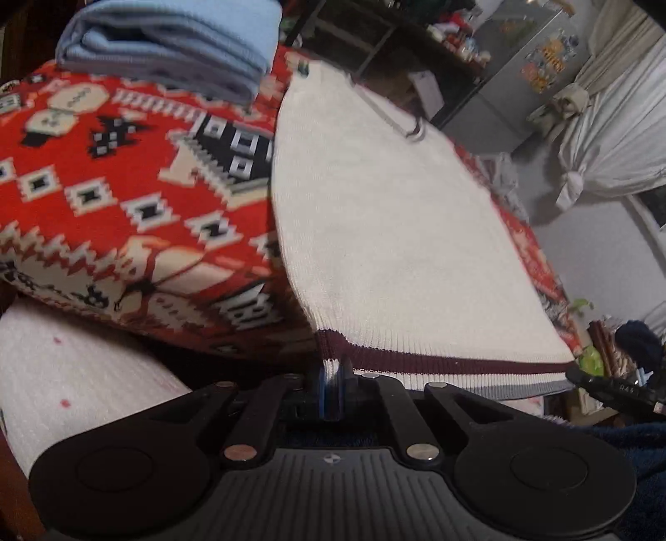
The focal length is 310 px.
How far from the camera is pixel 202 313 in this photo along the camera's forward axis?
0.18 metres

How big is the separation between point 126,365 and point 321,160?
0.24 metres

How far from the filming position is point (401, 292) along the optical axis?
0.23 meters

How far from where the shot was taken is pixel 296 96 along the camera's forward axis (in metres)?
0.33

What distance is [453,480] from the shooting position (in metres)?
0.05

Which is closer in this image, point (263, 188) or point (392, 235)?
point (263, 188)

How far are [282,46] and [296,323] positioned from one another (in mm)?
564

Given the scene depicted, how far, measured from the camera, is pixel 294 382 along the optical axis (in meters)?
0.10

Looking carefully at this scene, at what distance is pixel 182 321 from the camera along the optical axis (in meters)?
0.18

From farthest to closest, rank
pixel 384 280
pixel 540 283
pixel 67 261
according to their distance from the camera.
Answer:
pixel 540 283
pixel 384 280
pixel 67 261

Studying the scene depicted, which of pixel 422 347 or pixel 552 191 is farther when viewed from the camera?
pixel 552 191

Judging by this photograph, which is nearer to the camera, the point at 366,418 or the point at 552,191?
the point at 366,418

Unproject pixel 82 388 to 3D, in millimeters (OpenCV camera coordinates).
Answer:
(-167, 65, 148)

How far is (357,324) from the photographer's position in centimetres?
18.4

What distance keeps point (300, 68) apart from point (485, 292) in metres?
0.45

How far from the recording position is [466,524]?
38 mm

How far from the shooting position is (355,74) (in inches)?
60.09

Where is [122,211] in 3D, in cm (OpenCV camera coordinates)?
(-12.5, -4.7, 14.9)

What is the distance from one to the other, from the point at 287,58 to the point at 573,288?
61.94 inches

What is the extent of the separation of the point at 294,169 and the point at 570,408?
81.3 centimetres

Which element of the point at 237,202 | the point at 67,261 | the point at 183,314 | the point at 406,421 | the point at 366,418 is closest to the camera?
the point at 406,421

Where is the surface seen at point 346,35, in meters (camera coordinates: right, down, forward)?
(0.077, -1.442, 1.308)

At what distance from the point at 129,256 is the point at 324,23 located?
183.0 cm
